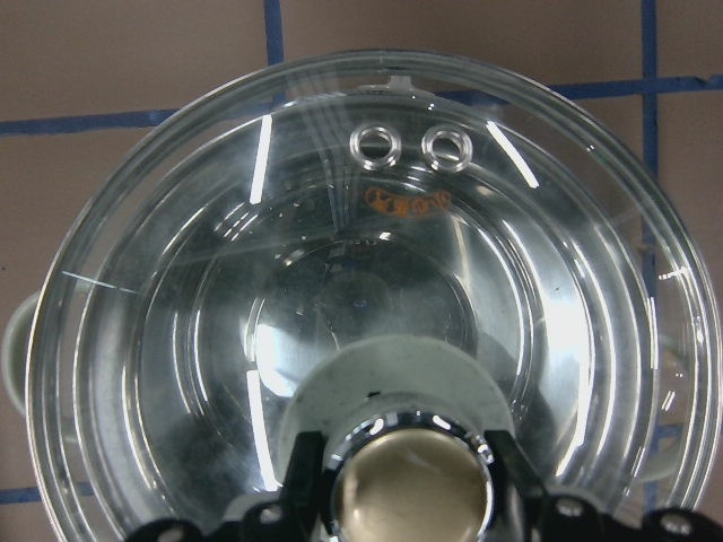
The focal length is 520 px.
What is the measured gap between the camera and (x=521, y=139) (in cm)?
19.9

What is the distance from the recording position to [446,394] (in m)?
0.161

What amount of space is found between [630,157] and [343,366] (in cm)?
12.5

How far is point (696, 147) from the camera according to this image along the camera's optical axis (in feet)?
1.140

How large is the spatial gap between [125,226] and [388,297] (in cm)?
13.2

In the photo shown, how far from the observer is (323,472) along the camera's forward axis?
13.7 cm

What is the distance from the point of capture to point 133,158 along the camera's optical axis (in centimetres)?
18.3

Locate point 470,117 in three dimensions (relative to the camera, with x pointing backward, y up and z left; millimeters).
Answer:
(-200, 57, -39)

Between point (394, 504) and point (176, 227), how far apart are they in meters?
0.133

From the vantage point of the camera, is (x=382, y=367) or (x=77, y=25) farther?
(x=77, y=25)

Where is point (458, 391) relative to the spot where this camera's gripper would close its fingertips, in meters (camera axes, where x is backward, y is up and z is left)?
(-0.002, 0.022, -0.017)

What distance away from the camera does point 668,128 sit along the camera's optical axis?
13.59 inches

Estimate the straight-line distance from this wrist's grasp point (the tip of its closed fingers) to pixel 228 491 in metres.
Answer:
0.108

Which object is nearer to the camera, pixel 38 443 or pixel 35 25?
pixel 38 443

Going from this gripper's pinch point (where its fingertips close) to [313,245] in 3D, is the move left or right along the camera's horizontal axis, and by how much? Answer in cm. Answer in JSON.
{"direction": "left", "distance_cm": 3.7}

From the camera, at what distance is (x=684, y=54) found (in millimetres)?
340

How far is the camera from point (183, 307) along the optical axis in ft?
0.749

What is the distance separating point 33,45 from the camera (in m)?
0.320

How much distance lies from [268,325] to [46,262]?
0.189 m

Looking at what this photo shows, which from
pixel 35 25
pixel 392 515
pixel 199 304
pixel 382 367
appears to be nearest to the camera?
pixel 392 515

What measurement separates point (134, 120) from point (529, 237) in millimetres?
252

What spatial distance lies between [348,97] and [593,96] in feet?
0.701

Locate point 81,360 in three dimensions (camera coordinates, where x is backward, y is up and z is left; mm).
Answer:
(-192, -34, 105)

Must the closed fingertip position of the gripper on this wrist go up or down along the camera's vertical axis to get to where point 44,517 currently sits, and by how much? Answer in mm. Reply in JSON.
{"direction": "down", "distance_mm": 111}

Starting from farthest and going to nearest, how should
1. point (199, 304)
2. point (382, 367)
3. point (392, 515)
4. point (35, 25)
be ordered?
point (35, 25)
point (199, 304)
point (382, 367)
point (392, 515)

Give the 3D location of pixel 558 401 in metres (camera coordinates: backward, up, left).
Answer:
(-0.242, -0.062, -0.088)

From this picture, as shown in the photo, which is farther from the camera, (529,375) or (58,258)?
(529,375)
